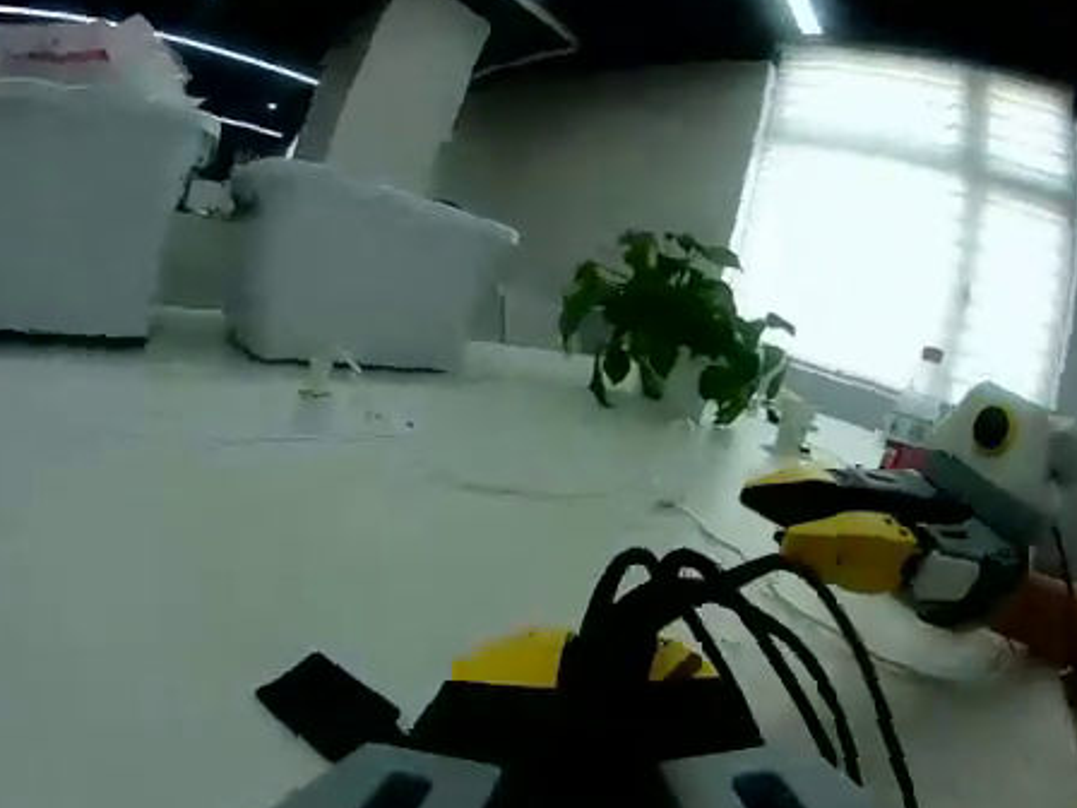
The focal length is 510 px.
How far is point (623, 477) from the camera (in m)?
0.49
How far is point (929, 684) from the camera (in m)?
0.21
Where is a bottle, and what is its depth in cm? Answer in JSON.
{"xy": [917, 410], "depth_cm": 59.6}
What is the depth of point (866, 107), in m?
2.10
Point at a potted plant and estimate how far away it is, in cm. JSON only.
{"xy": [659, 318], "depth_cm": 81.5}
